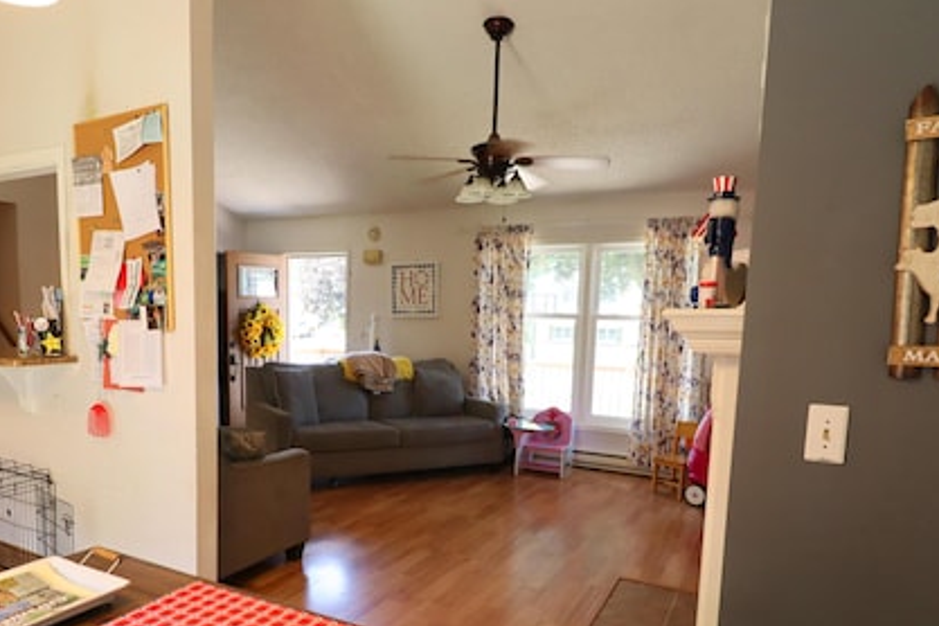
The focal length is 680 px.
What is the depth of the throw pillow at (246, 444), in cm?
316.1
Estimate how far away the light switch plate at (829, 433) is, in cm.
132.8
